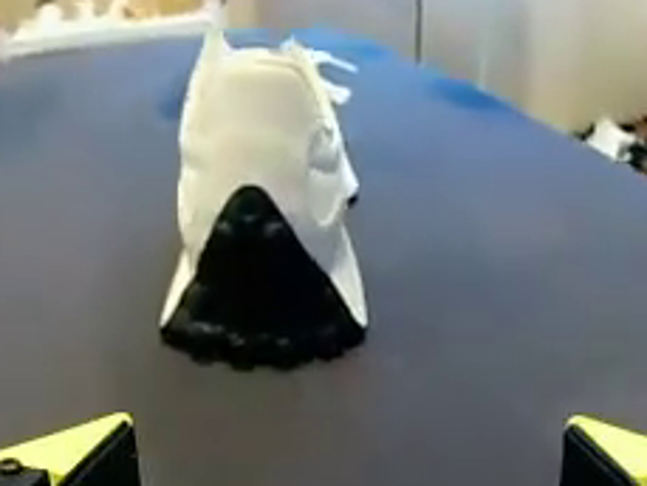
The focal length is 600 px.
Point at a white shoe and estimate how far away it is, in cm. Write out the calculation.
Location: (266, 292)
Edges: (260, 362), (290, 47)
Span in pixels = sqrt((290 - 260)^2 + (362 - 47)^2) = 316 px
Real span: about 12.8 cm
Depth = focal length * real span / span in pixels = 600 * 12.8 / 316 = 24.3 cm
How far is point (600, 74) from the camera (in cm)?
276.3
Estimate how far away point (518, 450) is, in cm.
19.9
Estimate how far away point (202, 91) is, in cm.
22.4
